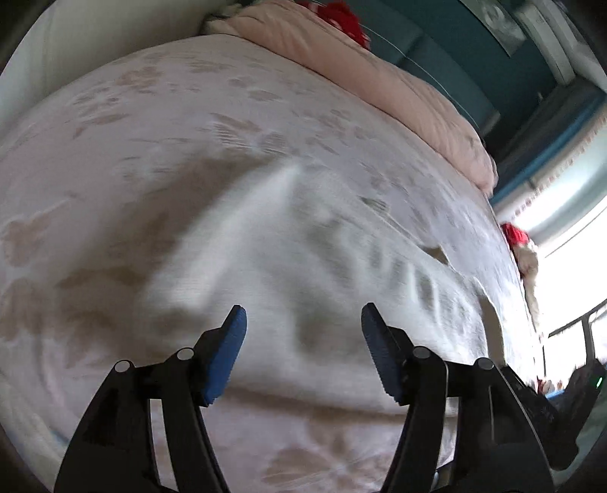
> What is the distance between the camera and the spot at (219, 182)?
The spot at (219, 182) sits about 22.4 centimetres away.
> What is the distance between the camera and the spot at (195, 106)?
The spot at (195, 106) sits about 26.8 centimetres away.
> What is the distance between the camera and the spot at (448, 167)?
The spot at (448, 167) sits about 94.8 centimetres away.
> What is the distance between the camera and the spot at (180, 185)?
The spot at (180, 185) sits about 19.8 centimetres away.
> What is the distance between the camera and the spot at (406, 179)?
The spot at (406, 179) sits about 49.1 centimetres away.
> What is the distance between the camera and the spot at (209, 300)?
The spot at (209, 300) sits about 15.6 centimetres away.
